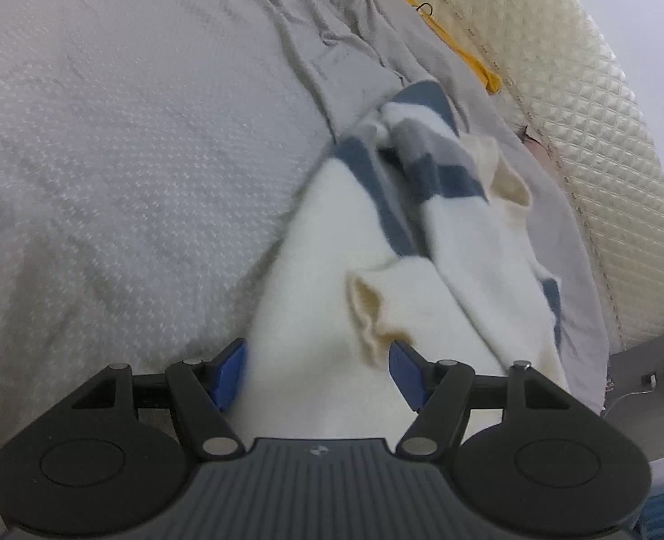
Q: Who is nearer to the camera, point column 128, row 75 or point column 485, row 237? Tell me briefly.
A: Point column 128, row 75 is closer.
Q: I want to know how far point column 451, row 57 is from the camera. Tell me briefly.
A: About 21.7 in from the camera.
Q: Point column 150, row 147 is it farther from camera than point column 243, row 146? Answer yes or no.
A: No.
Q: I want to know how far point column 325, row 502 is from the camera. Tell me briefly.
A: I'd estimate 1.9 in.
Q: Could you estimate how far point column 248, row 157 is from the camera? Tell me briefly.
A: Roughly 8.9 in.
